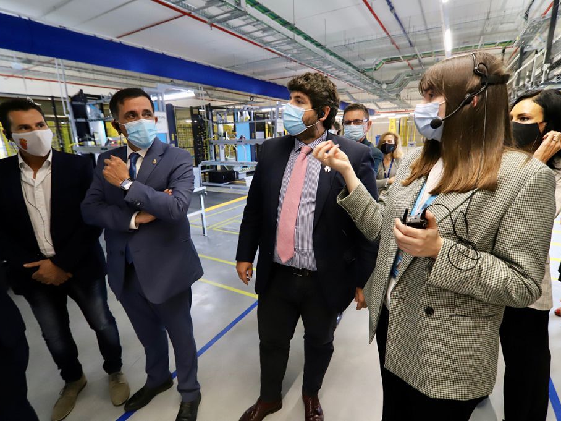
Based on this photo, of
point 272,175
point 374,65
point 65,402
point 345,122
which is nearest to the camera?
point 272,175

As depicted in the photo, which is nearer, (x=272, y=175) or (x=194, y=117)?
(x=272, y=175)

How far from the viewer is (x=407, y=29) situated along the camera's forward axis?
21.7 ft

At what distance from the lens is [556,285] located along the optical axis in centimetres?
365

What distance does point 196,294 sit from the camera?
354 centimetres

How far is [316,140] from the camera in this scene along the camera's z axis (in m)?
1.66

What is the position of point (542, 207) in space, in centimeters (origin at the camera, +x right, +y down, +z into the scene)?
(80, -1, 86)

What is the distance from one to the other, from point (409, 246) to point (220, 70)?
914 cm

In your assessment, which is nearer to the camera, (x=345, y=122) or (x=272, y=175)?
(x=272, y=175)

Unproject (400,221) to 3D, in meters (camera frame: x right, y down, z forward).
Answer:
(0.38, 0.03, 0.89)

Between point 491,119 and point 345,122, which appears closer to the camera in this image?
point 491,119

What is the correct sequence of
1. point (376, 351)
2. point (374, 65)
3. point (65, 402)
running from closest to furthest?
point (65, 402) < point (376, 351) < point (374, 65)

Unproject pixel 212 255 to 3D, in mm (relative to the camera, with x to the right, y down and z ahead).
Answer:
(-1171, 776, 4787)

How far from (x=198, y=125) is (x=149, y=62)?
6496 mm

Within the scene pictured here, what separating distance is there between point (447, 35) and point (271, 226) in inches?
224

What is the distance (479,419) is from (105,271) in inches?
111

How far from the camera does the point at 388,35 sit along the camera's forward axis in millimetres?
7028

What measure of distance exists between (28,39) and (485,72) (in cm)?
630

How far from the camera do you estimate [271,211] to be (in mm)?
1630

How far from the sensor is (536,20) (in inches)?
198

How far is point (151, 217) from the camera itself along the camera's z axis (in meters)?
1.62

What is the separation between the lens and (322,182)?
5.03ft

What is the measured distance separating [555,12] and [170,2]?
18.0 ft
